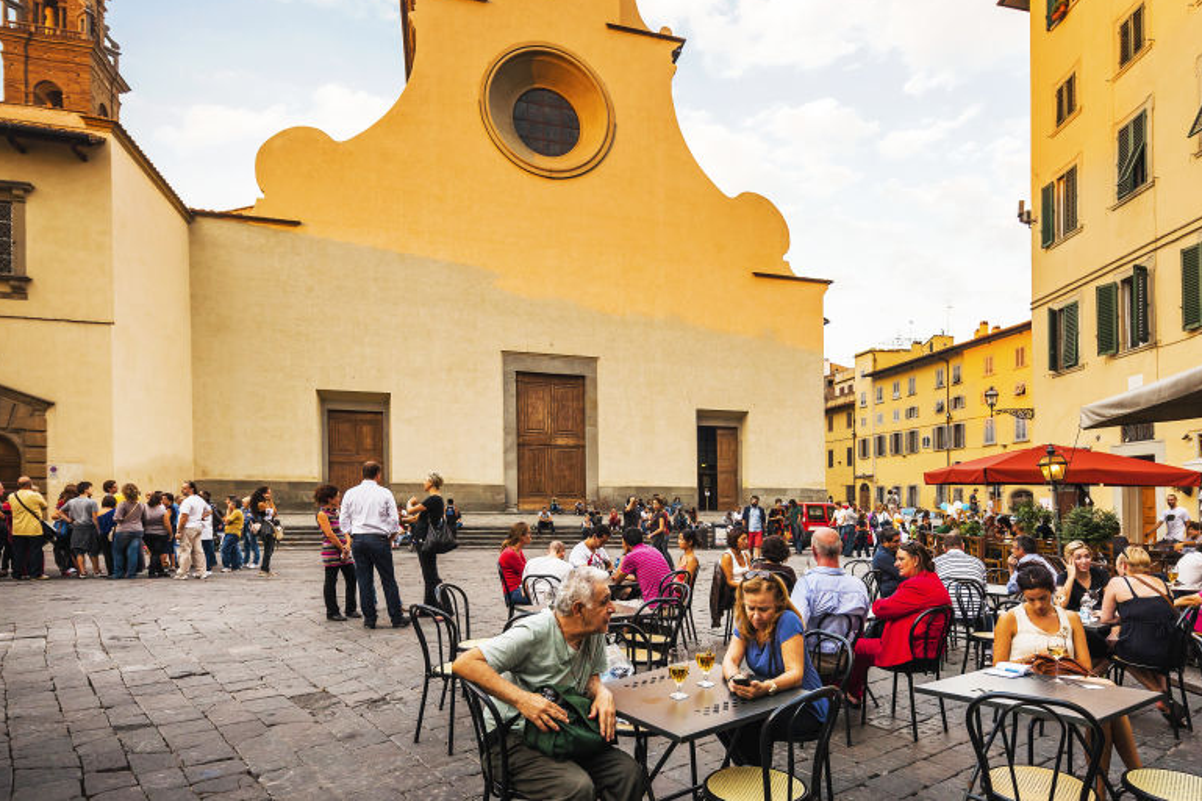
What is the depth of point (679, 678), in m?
3.99
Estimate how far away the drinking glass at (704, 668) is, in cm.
407.6
